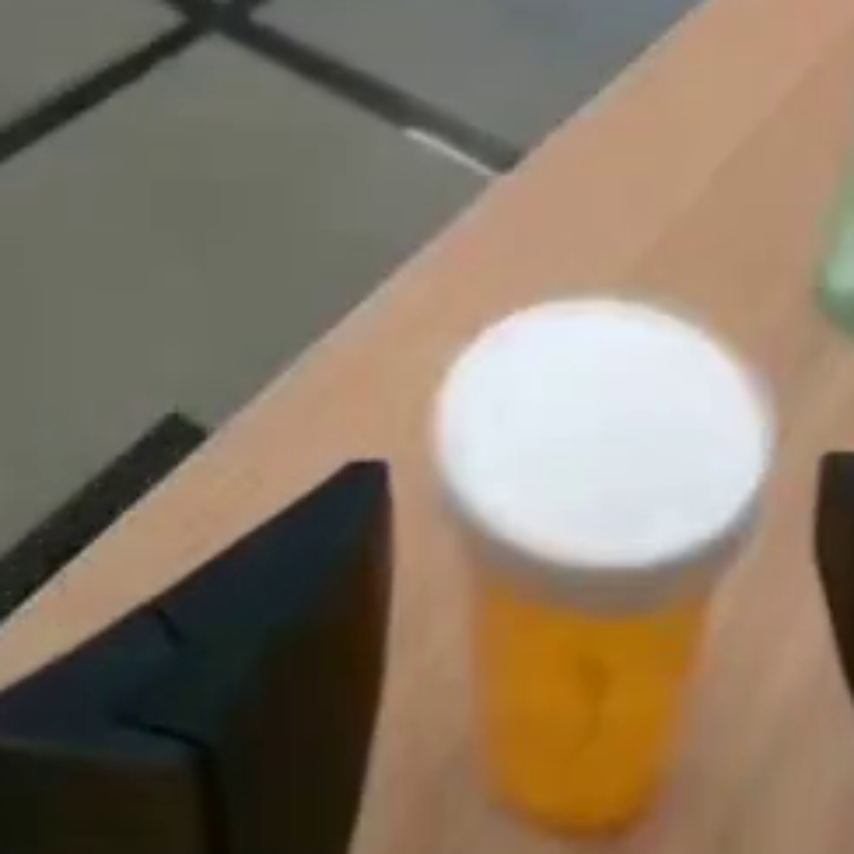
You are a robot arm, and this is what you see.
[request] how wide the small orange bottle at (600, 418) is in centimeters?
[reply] 2.0
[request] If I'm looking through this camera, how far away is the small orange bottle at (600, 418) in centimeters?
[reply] 8.7
